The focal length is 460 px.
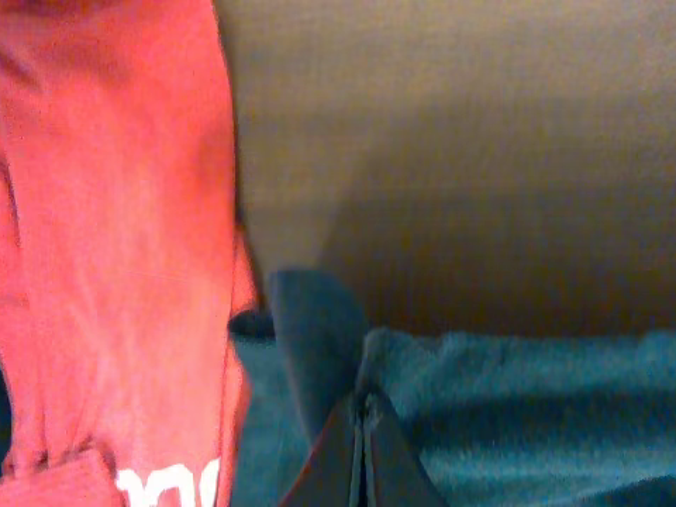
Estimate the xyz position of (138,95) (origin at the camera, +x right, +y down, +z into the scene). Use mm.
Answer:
(-112, -90, 266)

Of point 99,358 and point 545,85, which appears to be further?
point 99,358

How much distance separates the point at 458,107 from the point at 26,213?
0.870 ft

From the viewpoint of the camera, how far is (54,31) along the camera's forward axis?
269 mm

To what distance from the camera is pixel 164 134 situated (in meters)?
0.269

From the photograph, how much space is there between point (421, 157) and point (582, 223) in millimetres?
92

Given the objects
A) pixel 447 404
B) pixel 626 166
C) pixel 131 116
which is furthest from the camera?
pixel 131 116

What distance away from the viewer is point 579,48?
0.750 ft

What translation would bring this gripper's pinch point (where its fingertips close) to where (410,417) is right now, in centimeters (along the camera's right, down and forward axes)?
(2.2, 2.7, 7.4)

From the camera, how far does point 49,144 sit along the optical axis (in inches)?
11.03

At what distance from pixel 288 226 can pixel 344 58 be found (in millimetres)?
100

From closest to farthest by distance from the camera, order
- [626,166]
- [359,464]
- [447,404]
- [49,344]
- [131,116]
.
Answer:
1. [359,464]
2. [447,404]
3. [626,166]
4. [131,116]
5. [49,344]

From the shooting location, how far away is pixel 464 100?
0.243m

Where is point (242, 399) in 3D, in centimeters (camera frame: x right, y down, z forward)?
(-5.4, 8.3, 26.4)

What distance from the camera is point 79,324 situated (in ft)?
0.939

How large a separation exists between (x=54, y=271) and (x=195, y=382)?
0.112 metres

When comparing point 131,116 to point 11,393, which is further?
point 11,393

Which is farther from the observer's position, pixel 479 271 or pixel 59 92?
pixel 59 92

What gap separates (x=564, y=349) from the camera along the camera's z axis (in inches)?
6.87

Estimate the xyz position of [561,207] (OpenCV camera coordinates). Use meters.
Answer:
(0.118, -0.024, 0.234)

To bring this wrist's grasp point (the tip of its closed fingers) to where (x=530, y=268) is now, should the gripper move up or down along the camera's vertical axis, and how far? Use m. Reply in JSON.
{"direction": "up", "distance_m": 0.026}

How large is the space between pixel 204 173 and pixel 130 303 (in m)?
0.088

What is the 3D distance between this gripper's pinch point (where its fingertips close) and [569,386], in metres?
0.119

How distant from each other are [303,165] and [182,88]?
0.081 m

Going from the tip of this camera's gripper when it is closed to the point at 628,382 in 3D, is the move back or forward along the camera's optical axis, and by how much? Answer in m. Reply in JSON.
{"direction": "forward", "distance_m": 0.079}

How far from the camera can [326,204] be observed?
26.4cm

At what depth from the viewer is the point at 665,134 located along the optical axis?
22.0 cm
